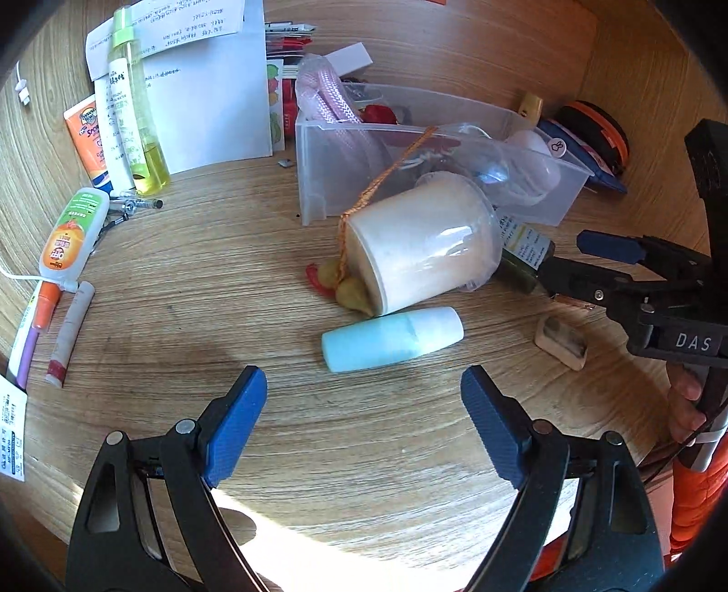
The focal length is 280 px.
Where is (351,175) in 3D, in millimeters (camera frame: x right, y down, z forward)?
(-9, -78, 172)

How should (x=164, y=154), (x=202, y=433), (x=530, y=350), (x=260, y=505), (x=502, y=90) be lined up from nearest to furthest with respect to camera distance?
(x=202, y=433)
(x=260, y=505)
(x=530, y=350)
(x=164, y=154)
(x=502, y=90)

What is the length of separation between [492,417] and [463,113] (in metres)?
0.33

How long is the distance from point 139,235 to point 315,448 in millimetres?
223

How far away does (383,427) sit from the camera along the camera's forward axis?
0.384 ft

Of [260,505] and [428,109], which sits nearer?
[260,505]

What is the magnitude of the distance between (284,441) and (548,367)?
15.2cm

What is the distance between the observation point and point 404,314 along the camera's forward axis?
0.14m

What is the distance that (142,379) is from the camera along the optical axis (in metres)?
0.11

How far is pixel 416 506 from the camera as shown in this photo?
0.09 meters

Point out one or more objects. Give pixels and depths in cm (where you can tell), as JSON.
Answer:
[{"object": "sunscreen tube", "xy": [87, 137]}, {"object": "pale blue capped tube", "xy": [391, 339], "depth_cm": 12.9}, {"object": "tall yellow spray bottle", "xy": [134, 114]}, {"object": "tipped white tub", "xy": [423, 246], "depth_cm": 11.7}]

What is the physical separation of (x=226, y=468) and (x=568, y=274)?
0.16m

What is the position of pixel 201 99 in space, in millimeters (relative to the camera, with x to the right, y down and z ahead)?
(-164, -195, 193)

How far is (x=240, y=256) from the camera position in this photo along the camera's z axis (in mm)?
174

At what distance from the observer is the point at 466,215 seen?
117 millimetres

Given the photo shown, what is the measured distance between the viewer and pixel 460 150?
16.3cm

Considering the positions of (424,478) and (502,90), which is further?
(502,90)

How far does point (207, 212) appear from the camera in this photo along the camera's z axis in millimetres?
202
